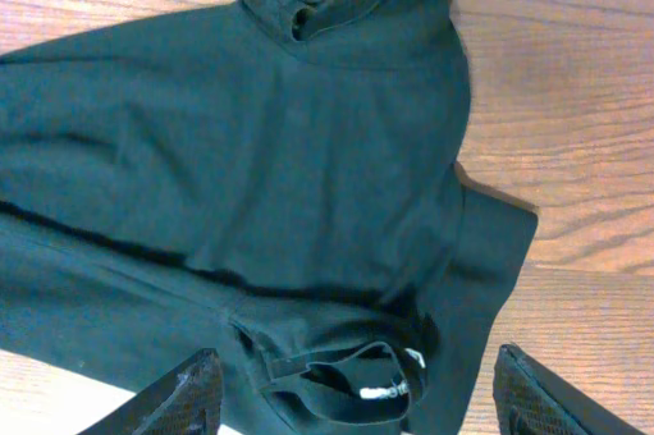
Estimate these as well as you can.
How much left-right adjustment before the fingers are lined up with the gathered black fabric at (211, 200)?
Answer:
Roughly 5 inches left.
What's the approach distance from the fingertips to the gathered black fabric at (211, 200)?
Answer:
Around 10 inches to go.
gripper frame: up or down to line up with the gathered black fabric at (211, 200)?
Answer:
Move down.
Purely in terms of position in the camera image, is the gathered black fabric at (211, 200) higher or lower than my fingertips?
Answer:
The gathered black fabric at (211, 200) is higher in the camera image.
